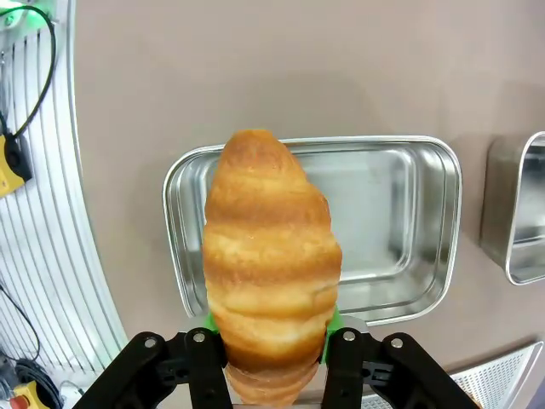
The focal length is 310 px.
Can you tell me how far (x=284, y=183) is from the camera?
0.103 metres

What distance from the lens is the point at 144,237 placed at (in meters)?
0.239

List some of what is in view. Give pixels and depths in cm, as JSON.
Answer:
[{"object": "bread", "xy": [270, 255], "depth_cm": 9.7}]

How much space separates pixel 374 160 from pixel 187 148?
5.46 inches

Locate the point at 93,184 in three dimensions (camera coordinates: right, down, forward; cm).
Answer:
(-15.0, -2.1, 22.6)

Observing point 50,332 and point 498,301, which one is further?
point 50,332

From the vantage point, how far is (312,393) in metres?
0.287

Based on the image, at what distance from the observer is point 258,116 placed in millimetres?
214

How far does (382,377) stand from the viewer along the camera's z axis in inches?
3.73

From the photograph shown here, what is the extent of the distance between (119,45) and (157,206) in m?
0.134

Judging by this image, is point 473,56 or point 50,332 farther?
point 50,332

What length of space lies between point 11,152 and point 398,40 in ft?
1.623

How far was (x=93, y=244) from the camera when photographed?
1.270 feet

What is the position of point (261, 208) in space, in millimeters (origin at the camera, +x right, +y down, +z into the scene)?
(-4, -1, 99)

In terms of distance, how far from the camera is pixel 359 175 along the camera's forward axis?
0.223 metres

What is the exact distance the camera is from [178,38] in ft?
0.646

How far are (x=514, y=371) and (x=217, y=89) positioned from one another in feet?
1.653

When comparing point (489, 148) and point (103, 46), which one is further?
point (489, 148)
